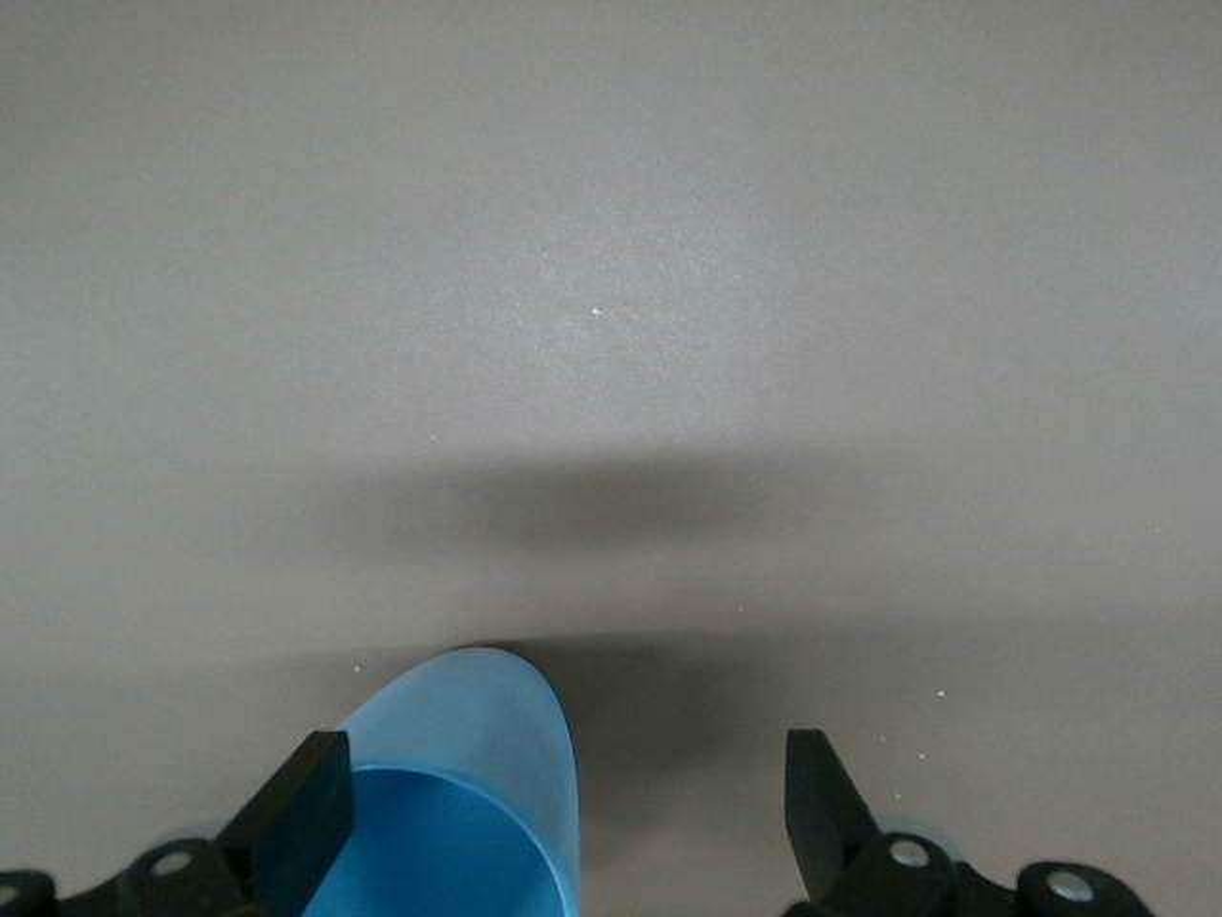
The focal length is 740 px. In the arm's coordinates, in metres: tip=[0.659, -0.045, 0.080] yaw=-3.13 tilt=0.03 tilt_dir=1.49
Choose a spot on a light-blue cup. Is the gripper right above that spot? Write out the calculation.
Light-blue cup: at (464, 768)
Where the gripper would land: (587, 622)
Offset right in the image ≈ -0.022 m
Offset up in the image ≈ -0.001 m
Image right, in the arm's axes = (cos(yaw), sin(yaw)) = (cos(-3.13), sin(-3.13)) = (-1.000, -0.012)
Image up, in the arm's axes = (-sin(yaw), cos(yaw)) = (0.012, -1.000)
Move = offset right × image right + offset up × image up = -0.022 × (-1.000, -0.012) + (-0.001) × (0.012, -1.000) = (0.022, 0.001) m
Goal = tip + move = (0.659, -0.045) + (0.022, 0.001) = (0.681, -0.044) m
Length of the move = √(0.022² + 0.001²) = 0.022 m
Lined up (within 0.02 m)? 0.022 ≥ 0.02, so no
